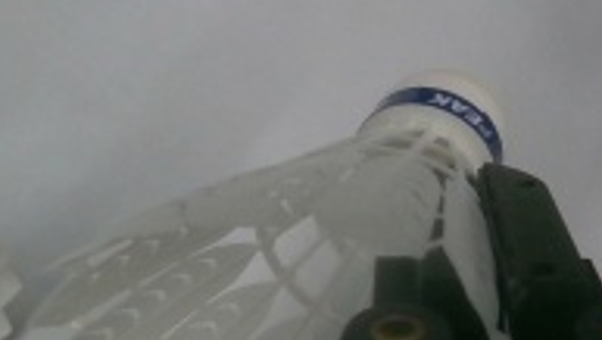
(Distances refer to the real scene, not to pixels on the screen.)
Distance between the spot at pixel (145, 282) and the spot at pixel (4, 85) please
6.3 cm
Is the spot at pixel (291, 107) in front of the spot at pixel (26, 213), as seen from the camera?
No
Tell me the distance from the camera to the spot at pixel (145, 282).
17.1 cm
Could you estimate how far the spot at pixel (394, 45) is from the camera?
21.8 cm
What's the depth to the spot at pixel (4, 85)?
18.5 cm
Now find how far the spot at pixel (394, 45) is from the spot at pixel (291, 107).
4.3 cm
